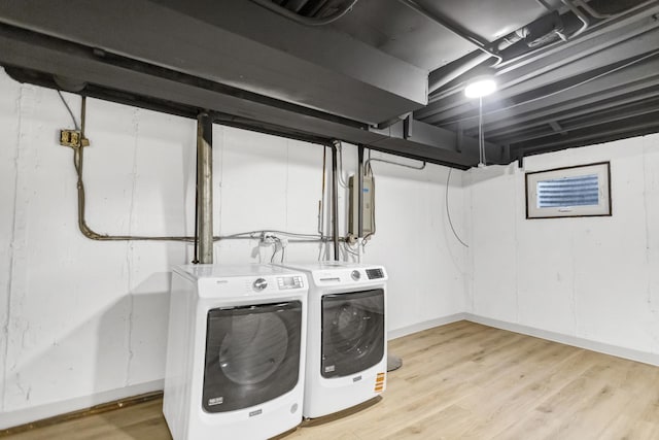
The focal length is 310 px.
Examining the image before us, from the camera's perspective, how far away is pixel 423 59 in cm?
199

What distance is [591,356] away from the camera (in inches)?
120

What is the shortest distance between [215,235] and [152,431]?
1280mm

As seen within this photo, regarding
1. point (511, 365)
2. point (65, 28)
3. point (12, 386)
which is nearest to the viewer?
point (65, 28)

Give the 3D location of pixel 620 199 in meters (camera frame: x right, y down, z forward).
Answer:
(2.93, -0.21, 3.14)

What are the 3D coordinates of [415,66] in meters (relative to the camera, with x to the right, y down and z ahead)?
(0.57, -1.01, 2.06)

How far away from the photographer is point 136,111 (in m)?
2.20

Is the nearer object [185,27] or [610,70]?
[185,27]

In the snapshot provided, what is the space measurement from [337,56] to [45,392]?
2594mm

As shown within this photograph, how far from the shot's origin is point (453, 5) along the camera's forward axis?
5.08 ft

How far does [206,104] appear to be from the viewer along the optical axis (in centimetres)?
219

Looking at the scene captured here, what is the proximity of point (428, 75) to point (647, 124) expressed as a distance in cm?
234

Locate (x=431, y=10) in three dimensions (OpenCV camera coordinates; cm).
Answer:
(52, -106, 158)

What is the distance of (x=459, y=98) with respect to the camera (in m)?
2.55

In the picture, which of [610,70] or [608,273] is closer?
[610,70]

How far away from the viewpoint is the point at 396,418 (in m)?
1.96

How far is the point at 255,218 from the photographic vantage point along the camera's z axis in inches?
104

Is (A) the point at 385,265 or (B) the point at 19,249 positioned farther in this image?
(A) the point at 385,265

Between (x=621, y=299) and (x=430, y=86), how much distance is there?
292 centimetres

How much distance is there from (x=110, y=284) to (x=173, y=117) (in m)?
1.26

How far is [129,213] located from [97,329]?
77 cm

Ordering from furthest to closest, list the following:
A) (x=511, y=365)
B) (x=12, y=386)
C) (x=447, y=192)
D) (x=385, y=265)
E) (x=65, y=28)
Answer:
1. (x=447, y=192)
2. (x=385, y=265)
3. (x=511, y=365)
4. (x=12, y=386)
5. (x=65, y=28)

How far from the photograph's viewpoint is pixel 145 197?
2.21 m
